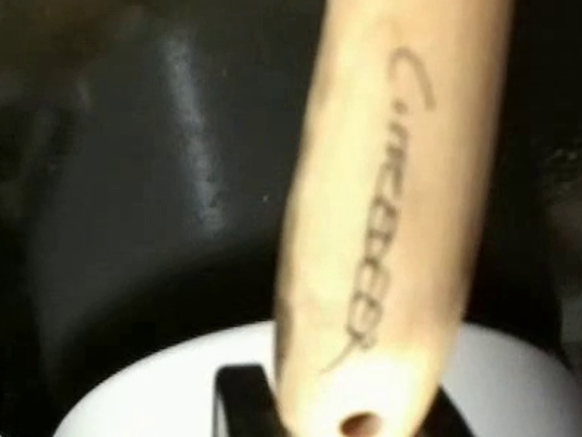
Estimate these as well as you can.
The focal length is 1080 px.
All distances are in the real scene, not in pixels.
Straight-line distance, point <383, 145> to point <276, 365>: 1.4 in.
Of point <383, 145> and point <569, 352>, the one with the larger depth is point <569, 352>.
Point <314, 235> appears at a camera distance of 5.8 in.
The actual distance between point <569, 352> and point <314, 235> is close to 12.4 in.
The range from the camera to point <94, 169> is 12.4 in.
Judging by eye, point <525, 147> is 13.1 in from the camera.
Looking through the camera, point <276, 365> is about 6.1 in away.
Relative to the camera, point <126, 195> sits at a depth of 12.8 in.
